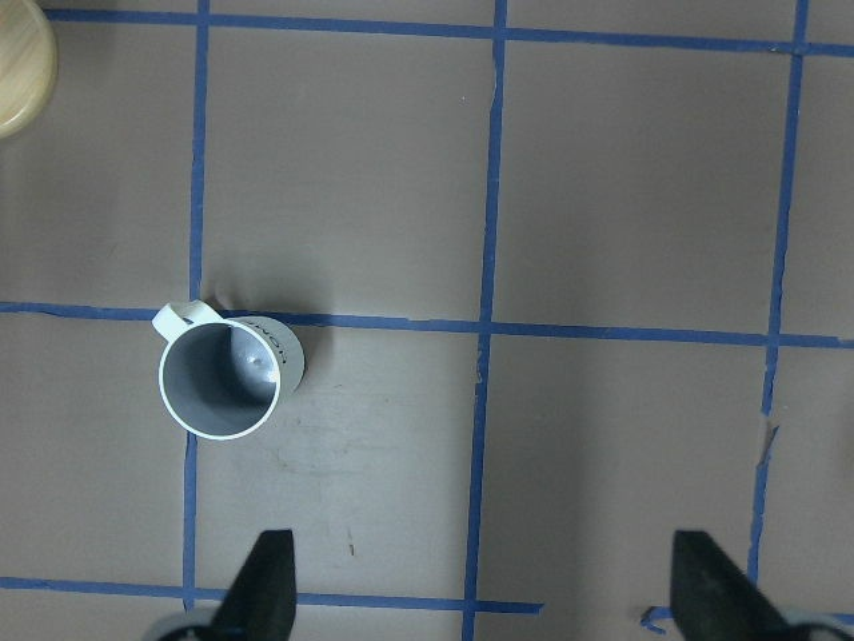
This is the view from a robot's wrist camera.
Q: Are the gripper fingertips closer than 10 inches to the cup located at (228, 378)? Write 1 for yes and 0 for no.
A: 0
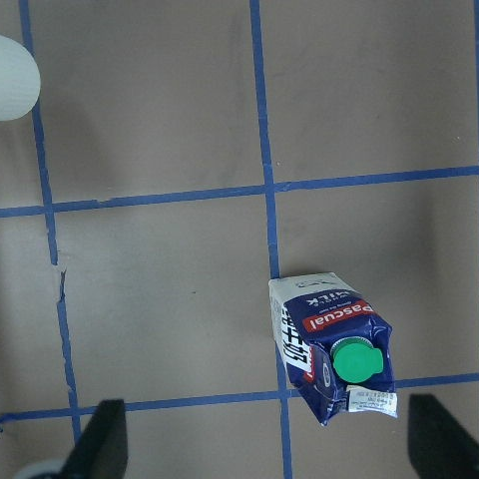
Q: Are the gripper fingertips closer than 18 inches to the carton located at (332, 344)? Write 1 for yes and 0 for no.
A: 1
